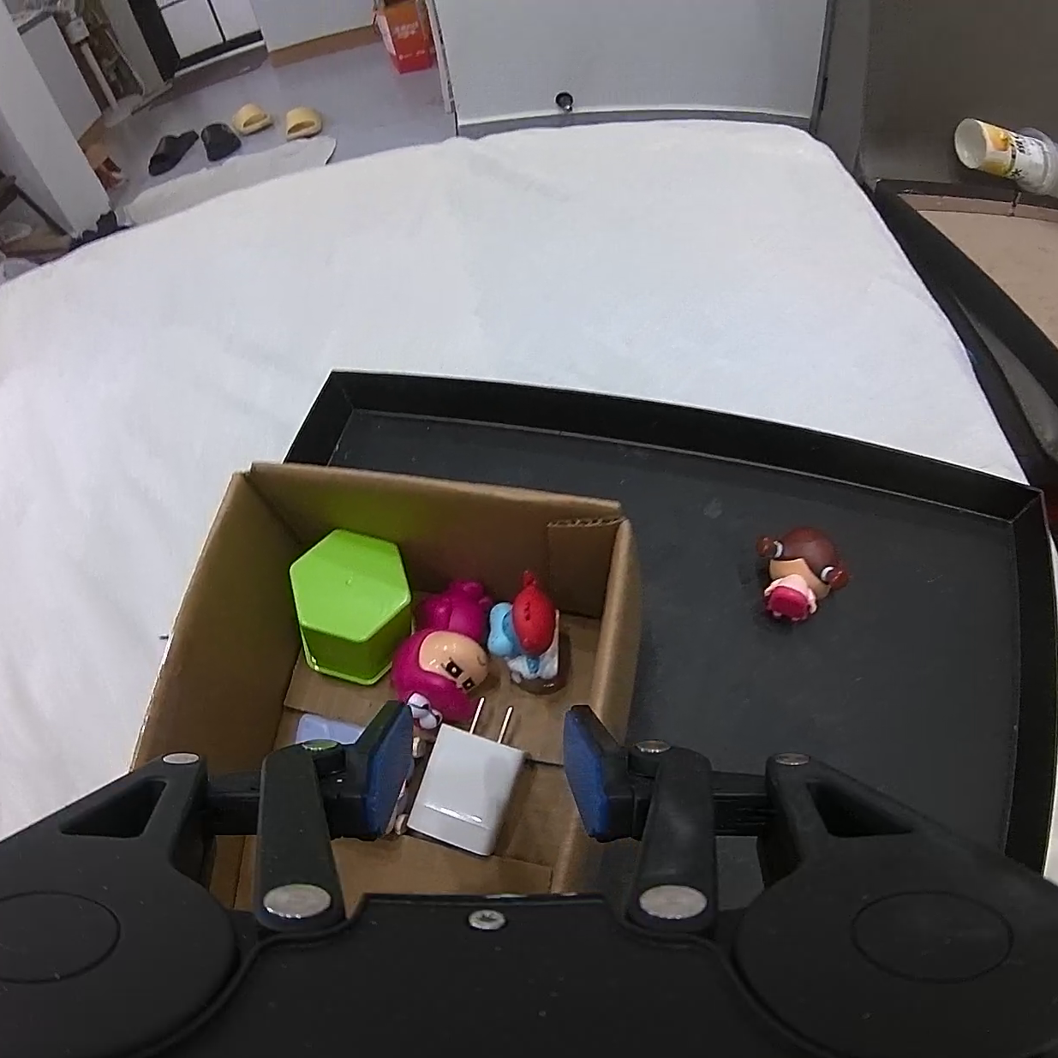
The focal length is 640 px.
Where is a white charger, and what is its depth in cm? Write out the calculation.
Pixel: (465, 797)
Opposite edges: (430, 759), (513, 788)
Span in pixels = √((513 − 430)² + (788 − 759)²) = 88 px
Actual span ≈ 3.5 cm
Distance from the camera = focal length × actual span ÷ span in pixels = 640 × 3.5 ÷ 88 = 25.5 cm
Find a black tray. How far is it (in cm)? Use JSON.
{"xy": [898, 685], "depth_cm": 25.8}
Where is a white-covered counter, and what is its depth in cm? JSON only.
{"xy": [384, 300], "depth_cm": 42.6}
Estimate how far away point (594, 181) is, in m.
0.461
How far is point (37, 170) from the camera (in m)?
1.150
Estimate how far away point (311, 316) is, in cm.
43.2
